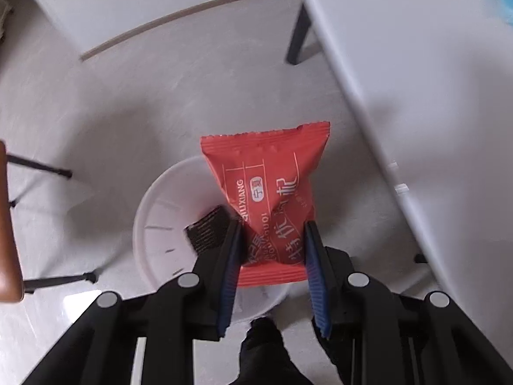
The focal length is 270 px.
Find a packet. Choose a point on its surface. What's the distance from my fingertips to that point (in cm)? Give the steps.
Where the fingertips would meet: at (271, 236), depth ≈ 13.1 cm
Packet: at (260, 171), depth ≈ 11.4 cm
Ahead = object depth - fingertip depth = 11.4 - 13.1 = -1.7 cm
Right of the fingertips ≈ -0.5 cm
Down from the fingertips ≈ -3.3 cm
Total distance = √(ahead² + right² + down²) = √((-1.7)² + (-0.5)² + (-3.3)²) = 3.7 cm
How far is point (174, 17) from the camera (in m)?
1.060
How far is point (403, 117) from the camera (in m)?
0.187
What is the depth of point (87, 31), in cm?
87.3
